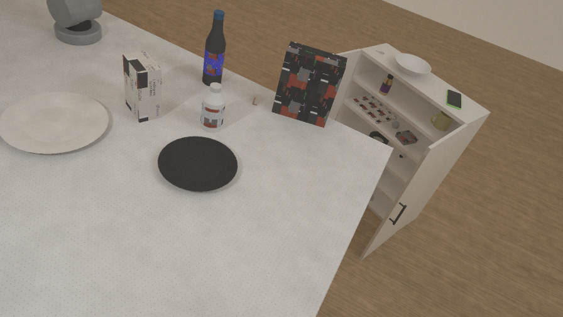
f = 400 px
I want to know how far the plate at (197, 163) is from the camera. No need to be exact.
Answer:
99 centimetres
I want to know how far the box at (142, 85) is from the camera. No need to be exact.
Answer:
99 centimetres
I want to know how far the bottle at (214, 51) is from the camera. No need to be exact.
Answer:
117 centimetres
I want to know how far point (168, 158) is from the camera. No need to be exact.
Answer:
98 centimetres
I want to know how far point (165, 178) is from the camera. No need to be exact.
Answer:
92 centimetres
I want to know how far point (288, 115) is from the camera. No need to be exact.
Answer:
122 centimetres
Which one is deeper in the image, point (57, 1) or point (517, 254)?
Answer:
point (517, 254)
